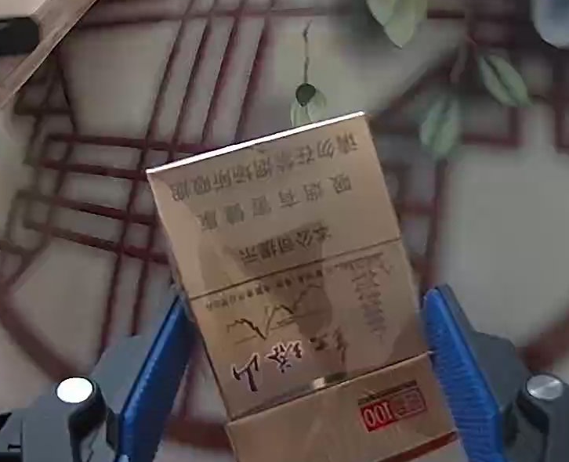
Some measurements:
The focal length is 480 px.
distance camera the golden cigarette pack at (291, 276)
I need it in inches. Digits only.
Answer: 4.4
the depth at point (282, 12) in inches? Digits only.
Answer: 7.4
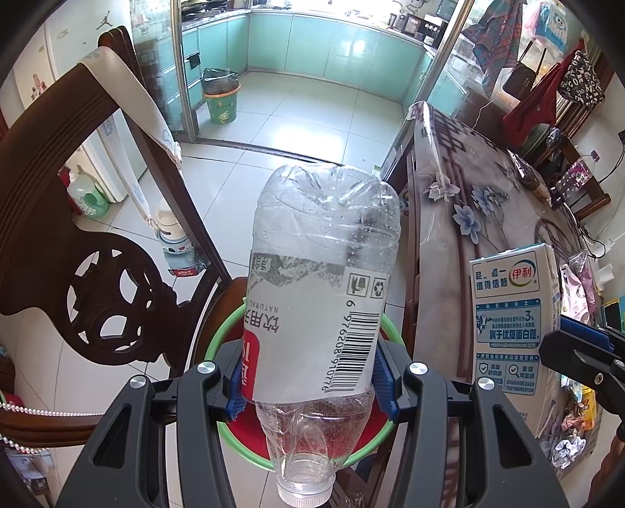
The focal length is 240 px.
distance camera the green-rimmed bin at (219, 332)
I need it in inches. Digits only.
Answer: 10.0
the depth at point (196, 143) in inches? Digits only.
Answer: 50.8
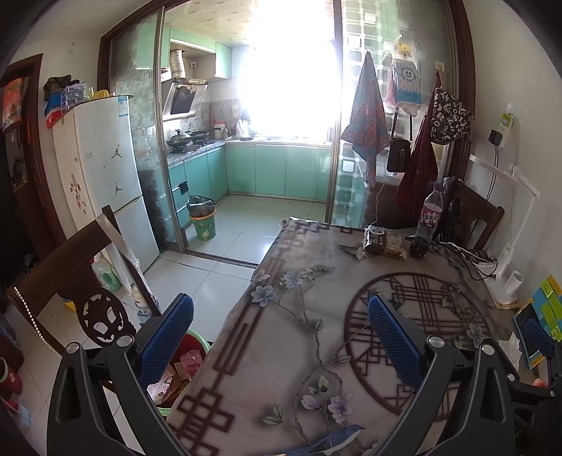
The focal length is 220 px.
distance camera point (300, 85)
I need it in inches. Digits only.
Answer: 94.9
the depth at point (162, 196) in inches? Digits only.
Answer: 63.1
